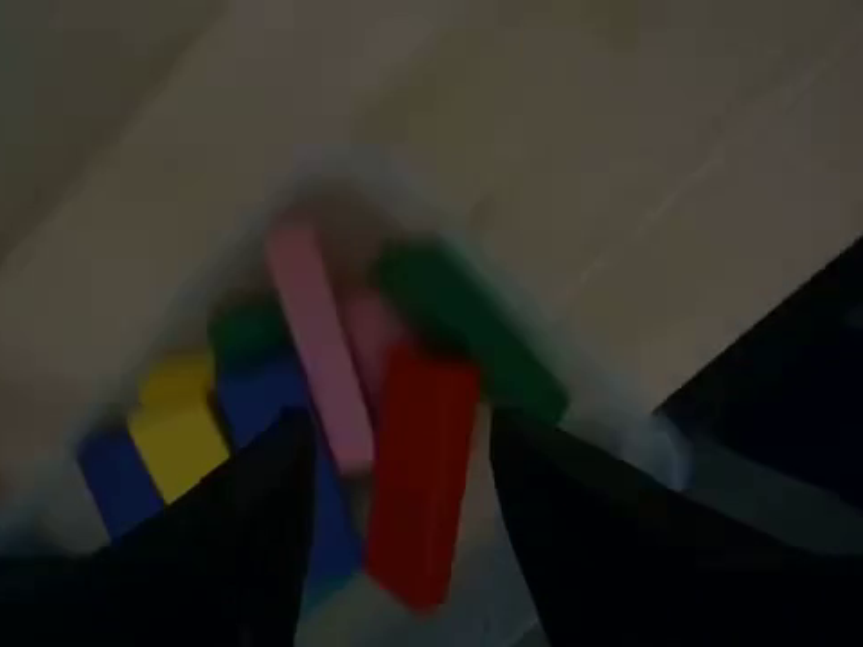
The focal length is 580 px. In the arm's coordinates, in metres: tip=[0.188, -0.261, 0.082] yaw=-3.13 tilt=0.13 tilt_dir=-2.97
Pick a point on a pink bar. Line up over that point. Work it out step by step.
Pink bar: at (313, 342)
Spot straight below the gripper: (363, 325)
Offset right in the picture ≈ -0.015 m
Offset up in the picture ≈ 0.000 m
Picture right, in the arm's axes = (cos(yaw), sin(yaw)) = (cos(-3.13), sin(-3.13)) = (-1.000, -0.012)
Picture up, in the arm's axes = (-sin(yaw), cos(yaw)) = (0.012, -1.000)
Move = offset right × picture right + offset up × picture up = -0.015 × (-1.000, -0.012) + 0.000 × (0.012, -1.000) = (0.015, 0.000) m
Target = tip + move = (0.188, -0.261) + (0.015, 0.000) = (0.203, -0.261) m
Length of the move = √(0.015² + 0.000²) = 0.015 m
Lined up before moving (within 0.02 m)? 0.015 < 0.02, so yes
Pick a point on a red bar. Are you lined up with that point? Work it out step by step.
Red bar: at (416, 471)
Spot straight below the gripper: (363, 325)
Offset right in the picture ≈ 0.012 m
Offset up in the picture ≈ -0.035 m
Picture right, in the arm's axes = (cos(yaw), sin(yaw)) = (cos(-3.13), sin(-3.13)) = (-1.000, -0.012)
Picture up, in the arm's axes = (-sin(yaw), cos(yaw)) = (0.012, -1.000)
Move = offset right × picture right + offset up × picture up = 0.012 × (-1.000, -0.012) + (-0.035) × (0.012, -1.000) = (-0.012, 0.035) m
Target = tip + move = (0.188, -0.261) + (-0.012, 0.035) = (0.176, -0.226) m
Length of the move = √((-0.012)² + 0.035²) = 0.037 m
Lined up (within 0.02 m)? 0.037 ≥ 0.02, so no
